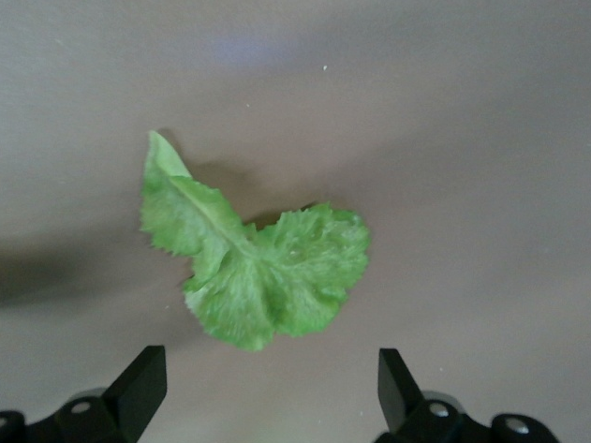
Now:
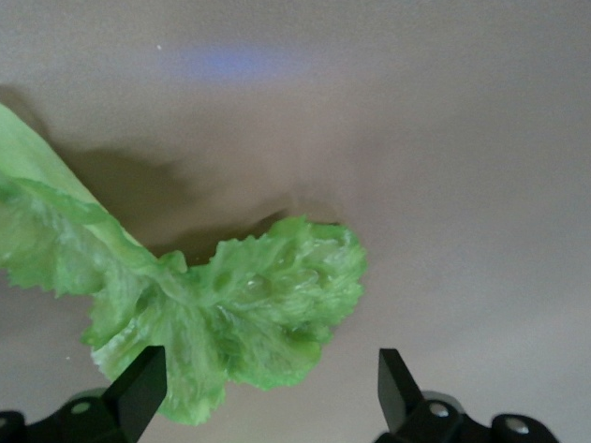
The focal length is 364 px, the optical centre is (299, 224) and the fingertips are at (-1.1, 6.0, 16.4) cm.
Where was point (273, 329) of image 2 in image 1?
[307, 287]
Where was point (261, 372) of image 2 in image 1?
[298, 318]
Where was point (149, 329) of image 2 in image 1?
[226, 282]
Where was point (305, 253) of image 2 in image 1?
[328, 230]
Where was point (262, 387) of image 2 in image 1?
[299, 331]
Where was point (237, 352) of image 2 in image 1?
[281, 305]
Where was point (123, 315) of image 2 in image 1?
[213, 268]
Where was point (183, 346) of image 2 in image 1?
[248, 292]
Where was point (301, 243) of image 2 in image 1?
[326, 223]
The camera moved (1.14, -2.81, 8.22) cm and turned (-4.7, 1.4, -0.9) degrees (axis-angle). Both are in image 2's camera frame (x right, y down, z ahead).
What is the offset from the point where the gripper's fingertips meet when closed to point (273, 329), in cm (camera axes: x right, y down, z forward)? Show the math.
Match in image 1: (307, 287)
Lens distortion: small
Corrected for the turn = (307, 287) rotated by (4.7, -1.4, 0.9) degrees = (297, 257)
Parallax in y = 257 - 329 = -72 px
Pixels from centre = 257 - 224 = 33 px
Depth = (focal length * move down - pixels from centre * move ahead) / parallax = (364 * (-2.81) - 33 * 8.22) / (-72) = (-1022.84 - 271.26) / (-72) = -1294.1 / (-72) = 18.0 cm
Right of the camera = (x - centre x) * depth / focal length = (273 - 299) * 18.0 / 364 = -1.3 cm
Down from the camera = (y - centre y) * depth / focal length = (329 - 224) * 18.0 / 364 = 5.2 cm
Offset = (right, down, depth) - fingertips = (-1.3, 5.2, 18.0) - (-1.1, 6.0, 16.4) = (-0.2, -0.8, 1.6) cm
If I closed now, would that point be between the fingertips? no
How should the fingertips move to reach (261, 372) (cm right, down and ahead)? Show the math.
Match in image 1: (298, 318)
Lens distortion: small
Corrected for the turn = (298, 318) rotated by (4.7, -1.4, 0.9) degrees = (288, 287)
Parallax in y = 287 - 372 = -85 px
Pixels from centre = 287 - 224 = 63 px
Depth = (focal length * move down - pixels from centre * move ahead) / parallax = (364 * (-2.81) - 63 * 8.22) / (-85) = (-1022.84 - 517.86) / (-85) = -1540.7 / (-85) = 18.1 cm
Right of the camera = (x - centre x) * depth / focal length = (261 - 299) * 18.1 / 364 = -1.9 cm
Down from the camera = (y - centre y) * depth / focal length = (372 - 224) * 18.1 / 364 = 7.4 cm
Offset = (right, down, depth) - fingertips = (-1.9, 7.4, 18.1) - (-1.1, 6.0, 16.4) = (-0.8, 1.4, 1.7) cm
If I closed now, would that point be between the fingertips? no
